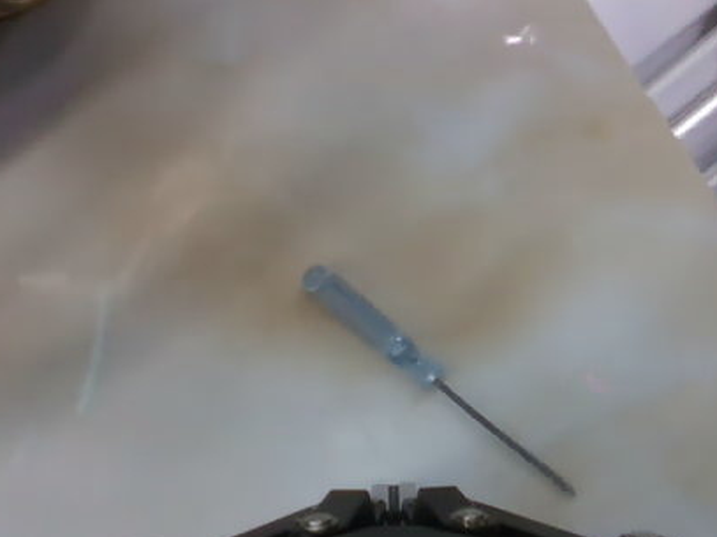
In camera coordinates, the surface at (453, 456) has a depth of 27.7 centimeters.
Depth-wise, of the surface at (242, 92) and the surface at (696, 439), the nearer is the surface at (242, 92).
The distance separating the surface at (545, 67) and the surface at (242, 92) is roughly 9.9 centimeters.
The actual distance between the surface at (696, 439) and the surface at (189, 22) is close to 22.8 centimeters.
